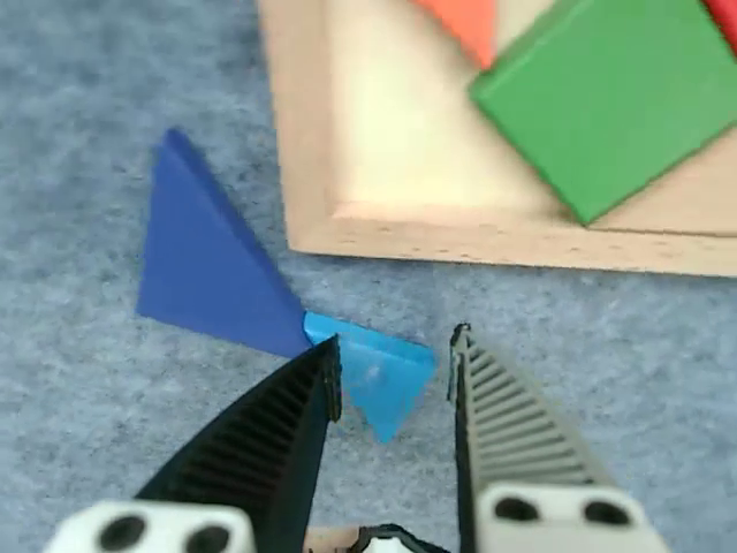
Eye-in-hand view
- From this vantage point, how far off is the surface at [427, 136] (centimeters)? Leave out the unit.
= 10.1
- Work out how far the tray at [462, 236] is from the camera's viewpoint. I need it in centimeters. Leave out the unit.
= 10.9
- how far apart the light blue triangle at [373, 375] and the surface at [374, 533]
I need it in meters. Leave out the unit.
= 0.093
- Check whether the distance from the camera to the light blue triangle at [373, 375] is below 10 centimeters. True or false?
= False
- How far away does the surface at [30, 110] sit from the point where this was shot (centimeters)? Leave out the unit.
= 10.5
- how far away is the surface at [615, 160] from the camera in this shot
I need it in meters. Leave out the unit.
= 0.096
